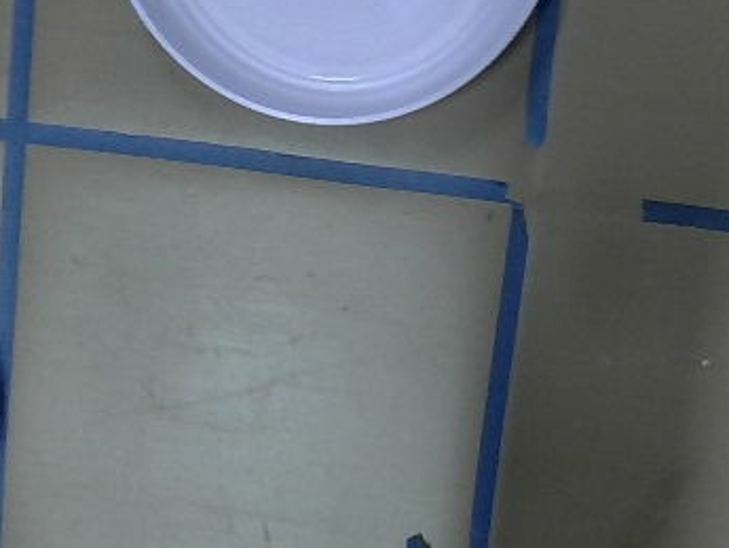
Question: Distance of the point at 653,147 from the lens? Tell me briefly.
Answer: 0.45 metres from the camera.

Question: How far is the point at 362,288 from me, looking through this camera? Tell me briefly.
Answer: Close to 0.47 metres.

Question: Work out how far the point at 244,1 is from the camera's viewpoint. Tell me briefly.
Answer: 0.45 metres, roughly.

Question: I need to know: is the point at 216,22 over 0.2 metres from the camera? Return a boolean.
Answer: true

